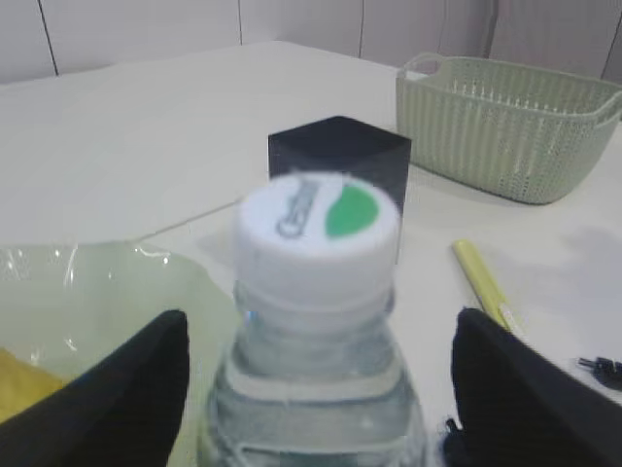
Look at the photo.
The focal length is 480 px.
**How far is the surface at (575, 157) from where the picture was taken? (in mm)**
425mm

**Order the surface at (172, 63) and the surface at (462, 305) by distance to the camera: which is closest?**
The surface at (462, 305)

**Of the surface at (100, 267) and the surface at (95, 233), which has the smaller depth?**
The surface at (100, 267)

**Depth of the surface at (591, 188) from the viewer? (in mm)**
492mm

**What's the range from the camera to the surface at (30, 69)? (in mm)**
812mm

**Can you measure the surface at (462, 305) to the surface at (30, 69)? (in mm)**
812mm

